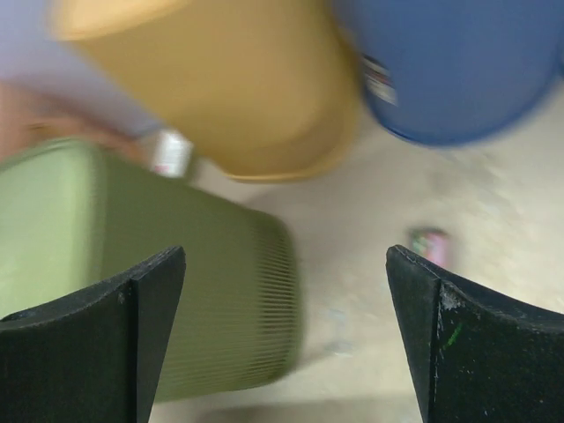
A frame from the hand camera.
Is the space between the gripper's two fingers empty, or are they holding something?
The fingers are not holding anything.
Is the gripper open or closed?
The gripper is open.
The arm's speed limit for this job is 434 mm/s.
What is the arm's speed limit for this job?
The arm's speed limit is 434 mm/s.
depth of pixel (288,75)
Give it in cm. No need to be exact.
34 cm
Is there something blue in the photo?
Yes, there is.
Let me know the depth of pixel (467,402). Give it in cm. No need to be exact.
8 cm
